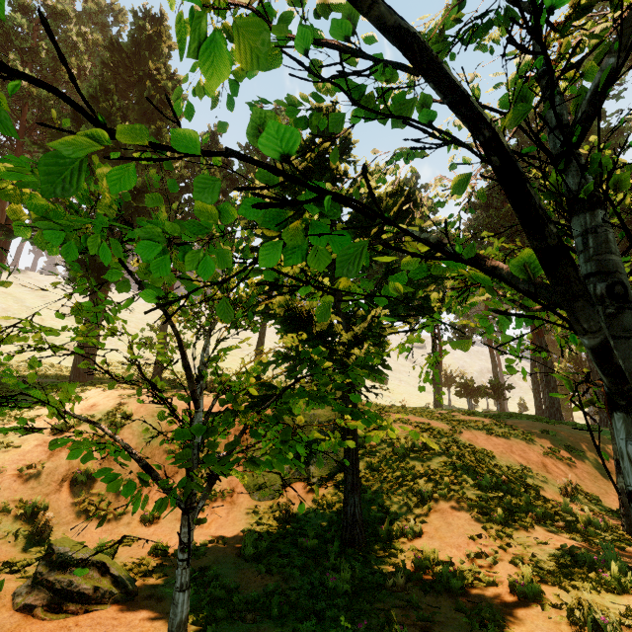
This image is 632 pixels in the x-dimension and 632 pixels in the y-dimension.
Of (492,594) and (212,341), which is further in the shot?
(212,341)

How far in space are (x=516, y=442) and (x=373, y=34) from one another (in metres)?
17.7

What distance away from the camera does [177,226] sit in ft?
4.96

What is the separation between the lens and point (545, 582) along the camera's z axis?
6.22m

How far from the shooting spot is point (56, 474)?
31.7 feet

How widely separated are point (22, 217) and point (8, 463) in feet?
38.3

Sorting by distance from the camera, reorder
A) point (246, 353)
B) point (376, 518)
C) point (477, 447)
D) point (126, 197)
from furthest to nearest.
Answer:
point (246, 353) > point (477, 447) > point (376, 518) > point (126, 197)

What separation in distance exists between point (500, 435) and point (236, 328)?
1733cm

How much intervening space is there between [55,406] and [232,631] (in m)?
4.46

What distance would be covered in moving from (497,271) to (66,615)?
7.15 meters

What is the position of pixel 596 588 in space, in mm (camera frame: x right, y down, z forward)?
(5119, 4957, 5758)

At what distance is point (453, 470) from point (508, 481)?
2160mm

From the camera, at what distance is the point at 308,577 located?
265 inches

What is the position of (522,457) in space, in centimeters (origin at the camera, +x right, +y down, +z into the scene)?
(953, 653, 1456)

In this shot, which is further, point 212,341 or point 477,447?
point 212,341

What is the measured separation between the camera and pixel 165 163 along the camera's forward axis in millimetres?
1999

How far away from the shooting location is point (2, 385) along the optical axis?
16922mm

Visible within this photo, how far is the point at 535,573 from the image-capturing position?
6402mm

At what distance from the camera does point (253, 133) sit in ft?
4.23

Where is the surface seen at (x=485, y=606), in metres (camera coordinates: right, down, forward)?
(2.97, 5.11, 5.55)

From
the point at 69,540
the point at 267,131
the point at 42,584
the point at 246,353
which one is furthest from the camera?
the point at 246,353

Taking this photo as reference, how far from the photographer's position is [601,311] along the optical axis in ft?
4.71

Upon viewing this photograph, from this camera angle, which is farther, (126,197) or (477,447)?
(477,447)
